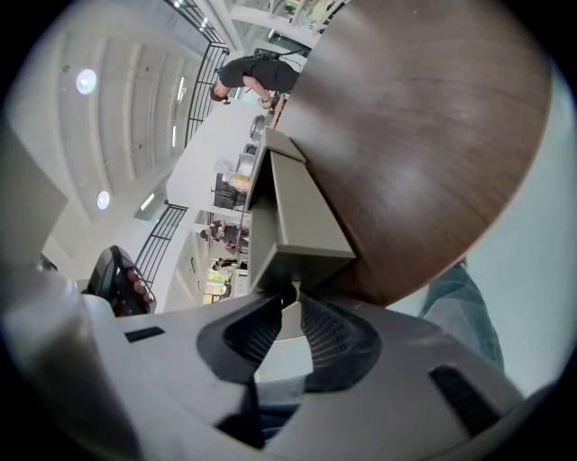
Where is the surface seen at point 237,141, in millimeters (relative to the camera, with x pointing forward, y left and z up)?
(3312, 1476, 2351)

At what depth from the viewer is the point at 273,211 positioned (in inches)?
9.53

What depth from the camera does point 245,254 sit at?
4.81 metres

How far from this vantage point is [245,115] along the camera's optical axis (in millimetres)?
2874

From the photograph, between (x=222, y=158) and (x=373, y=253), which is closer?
(x=373, y=253)

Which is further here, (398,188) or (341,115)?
(341,115)

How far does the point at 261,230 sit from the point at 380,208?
0.16 metres

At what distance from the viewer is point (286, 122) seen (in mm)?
409

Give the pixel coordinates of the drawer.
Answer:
(306,226)

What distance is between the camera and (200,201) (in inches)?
175.75

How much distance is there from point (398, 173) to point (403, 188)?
11 millimetres

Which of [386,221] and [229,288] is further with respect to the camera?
[229,288]

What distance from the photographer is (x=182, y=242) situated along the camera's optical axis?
3699 millimetres

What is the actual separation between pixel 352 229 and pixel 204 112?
6.57 m

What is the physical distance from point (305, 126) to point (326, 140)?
0.12 metres

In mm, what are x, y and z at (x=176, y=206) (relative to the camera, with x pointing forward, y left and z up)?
(4472, 4549, 767)

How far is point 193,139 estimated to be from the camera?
3.04m

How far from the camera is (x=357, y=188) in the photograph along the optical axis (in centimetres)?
9.8
